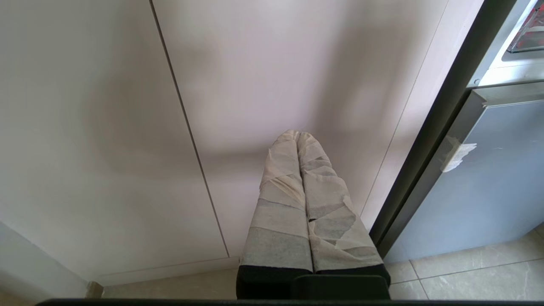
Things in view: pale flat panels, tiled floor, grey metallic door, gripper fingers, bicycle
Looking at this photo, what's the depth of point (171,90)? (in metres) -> 0.476
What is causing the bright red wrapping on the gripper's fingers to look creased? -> The wrapping isn't red; it's off-white.
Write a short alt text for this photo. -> A gripper with wrapped fingers points toward pale flat panels, with a grey metallic door standing open on the right.
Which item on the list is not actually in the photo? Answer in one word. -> Bicycle
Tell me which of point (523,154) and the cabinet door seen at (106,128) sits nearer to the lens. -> cabinet door seen at (106,128)
